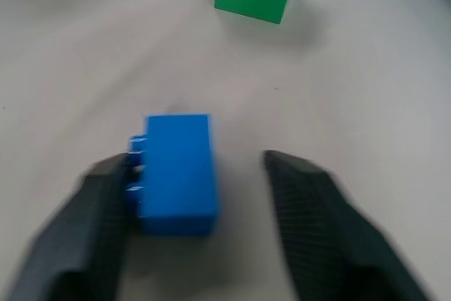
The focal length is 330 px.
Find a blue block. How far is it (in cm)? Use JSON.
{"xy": [175, 174], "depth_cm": 8.8}
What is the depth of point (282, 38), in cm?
14.0
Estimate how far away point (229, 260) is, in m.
0.085
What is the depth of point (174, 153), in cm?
9.2
